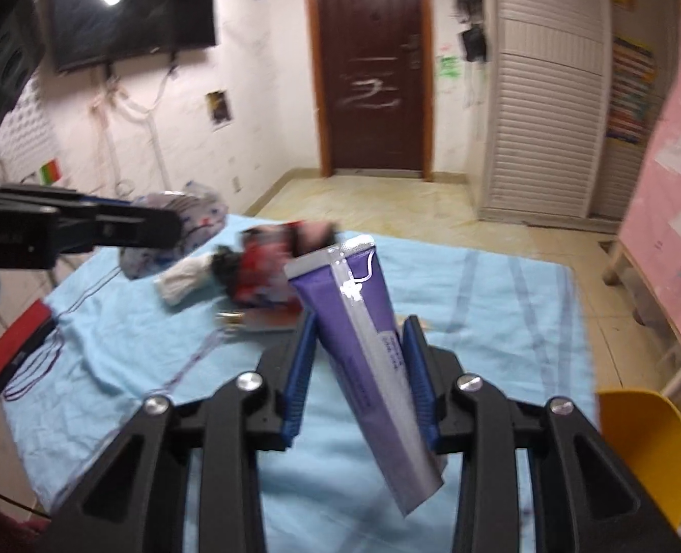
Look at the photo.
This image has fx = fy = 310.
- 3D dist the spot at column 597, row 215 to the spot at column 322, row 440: 2268 millimeters
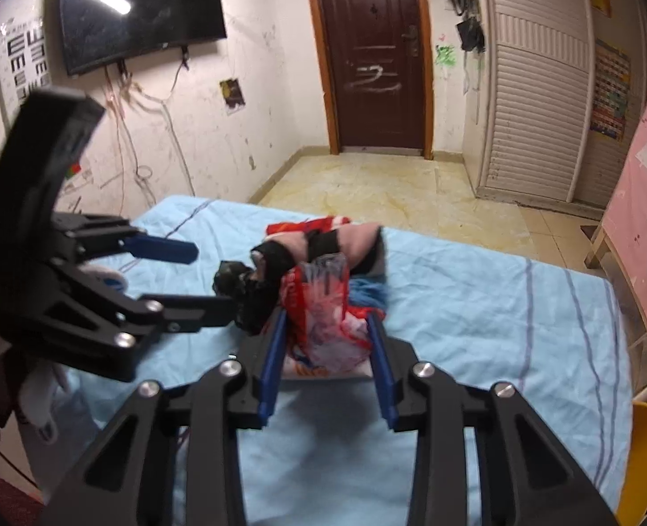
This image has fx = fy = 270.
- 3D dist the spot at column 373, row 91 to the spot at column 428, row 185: 916 millimeters
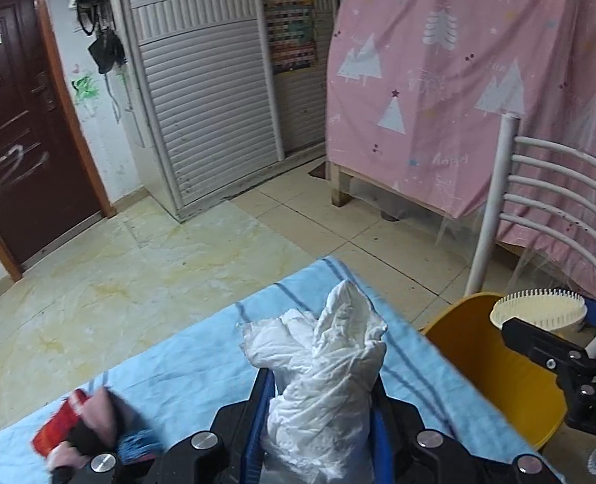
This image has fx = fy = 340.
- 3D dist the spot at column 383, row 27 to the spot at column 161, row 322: 1524 millimeters
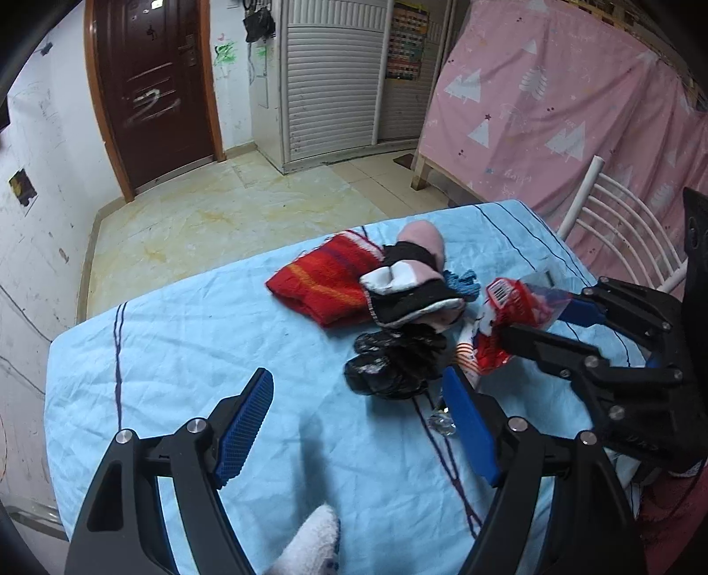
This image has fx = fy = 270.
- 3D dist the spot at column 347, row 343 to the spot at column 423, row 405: 62 millimeters
